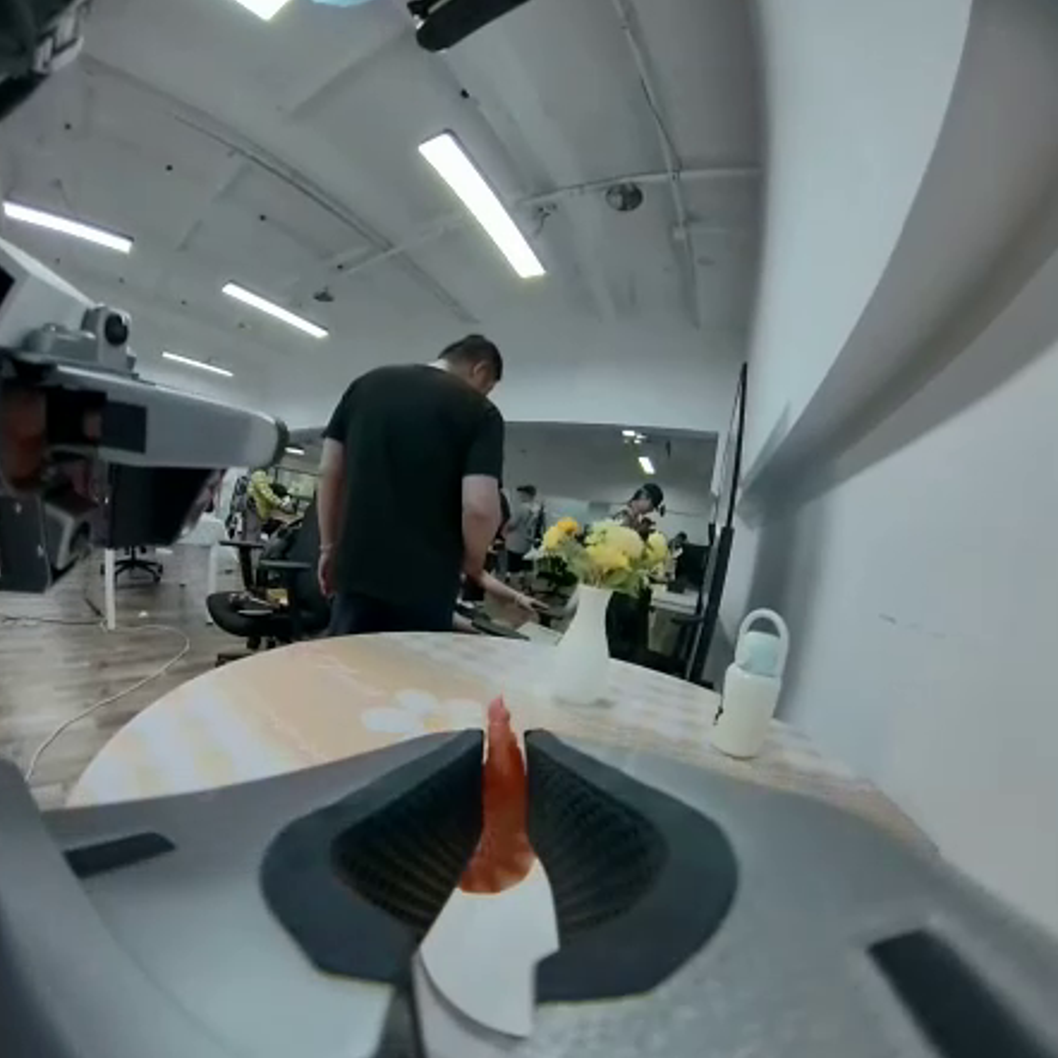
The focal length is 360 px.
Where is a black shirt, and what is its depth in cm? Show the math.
Pixel: (410, 491)
Endpoints: (415, 367), (415, 606)
Apparent span = 606 - 367 = 239 px
True span ~ 62.0 cm
Distance from the camera = focal length * true span / apparent span = 360 * 62.0 / 239 = 93.4 cm
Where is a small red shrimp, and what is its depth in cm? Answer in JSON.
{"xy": [501, 812], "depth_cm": 9.6}
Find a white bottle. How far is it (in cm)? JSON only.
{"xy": [752, 683], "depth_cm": 45.0}
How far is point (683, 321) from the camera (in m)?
2.797
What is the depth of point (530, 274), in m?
2.230
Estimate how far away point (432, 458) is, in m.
0.852
